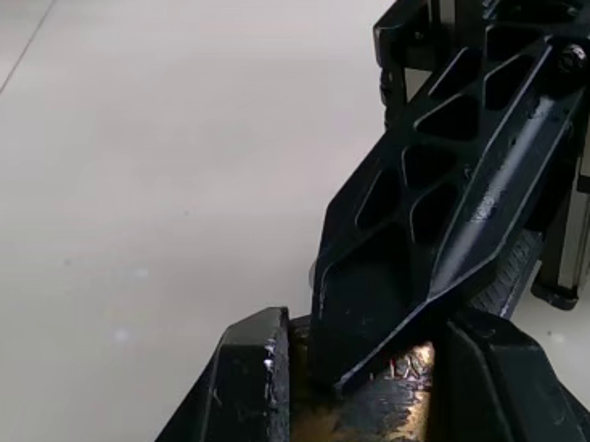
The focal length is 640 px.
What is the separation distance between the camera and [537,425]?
64 mm

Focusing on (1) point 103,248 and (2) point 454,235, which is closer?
(2) point 454,235

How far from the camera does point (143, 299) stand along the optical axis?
25.7 centimetres

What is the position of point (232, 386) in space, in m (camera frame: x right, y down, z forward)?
(-0.007, 0.019, 0.072)

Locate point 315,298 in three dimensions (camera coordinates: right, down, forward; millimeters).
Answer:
(3, 11, 92)

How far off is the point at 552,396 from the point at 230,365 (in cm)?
3.7

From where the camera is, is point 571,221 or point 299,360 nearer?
point 299,360

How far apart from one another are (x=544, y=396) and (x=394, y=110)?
8.0cm

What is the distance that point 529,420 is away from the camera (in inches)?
2.54

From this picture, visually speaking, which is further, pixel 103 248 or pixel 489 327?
pixel 103 248

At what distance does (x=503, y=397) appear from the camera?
0.223 ft

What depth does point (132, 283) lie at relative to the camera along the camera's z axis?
26.3 cm

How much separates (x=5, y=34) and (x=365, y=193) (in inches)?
15.42

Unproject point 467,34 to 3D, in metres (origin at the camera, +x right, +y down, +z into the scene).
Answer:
(0.032, -0.034, 0.119)

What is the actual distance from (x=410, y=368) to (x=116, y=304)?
0.19 m

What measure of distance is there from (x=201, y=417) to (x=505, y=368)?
3.5cm

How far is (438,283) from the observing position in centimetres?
8.7

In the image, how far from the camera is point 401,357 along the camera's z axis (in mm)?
85

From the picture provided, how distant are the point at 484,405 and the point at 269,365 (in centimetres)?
2.6

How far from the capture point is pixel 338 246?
3.73 inches

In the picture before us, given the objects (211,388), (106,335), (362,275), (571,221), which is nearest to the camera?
(211,388)

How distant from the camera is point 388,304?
8.8 centimetres

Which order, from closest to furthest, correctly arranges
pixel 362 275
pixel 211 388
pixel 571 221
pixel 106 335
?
1. pixel 211 388
2. pixel 362 275
3. pixel 571 221
4. pixel 106 335
